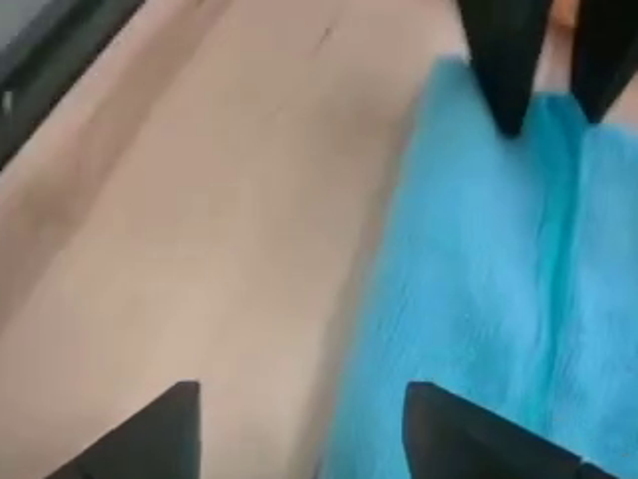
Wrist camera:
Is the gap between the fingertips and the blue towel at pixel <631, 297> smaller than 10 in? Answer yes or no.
yes
